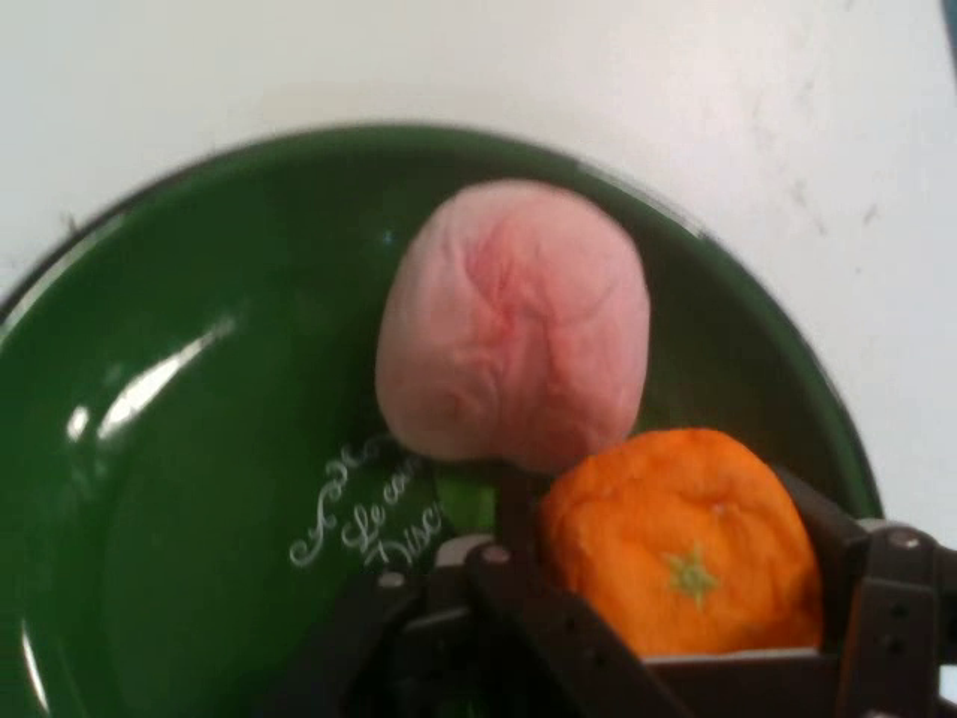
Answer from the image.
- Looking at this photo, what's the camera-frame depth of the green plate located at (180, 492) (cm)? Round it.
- It's 23 cm away.
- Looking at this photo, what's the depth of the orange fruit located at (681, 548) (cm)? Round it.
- It's 15 cm away.
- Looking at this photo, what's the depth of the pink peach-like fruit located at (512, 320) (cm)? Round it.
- It's 20 cm away.
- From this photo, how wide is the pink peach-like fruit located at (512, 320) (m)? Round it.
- Probably around 0.06 m.
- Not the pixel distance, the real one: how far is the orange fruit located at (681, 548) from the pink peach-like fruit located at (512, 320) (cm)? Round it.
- Approximately 7 cm.
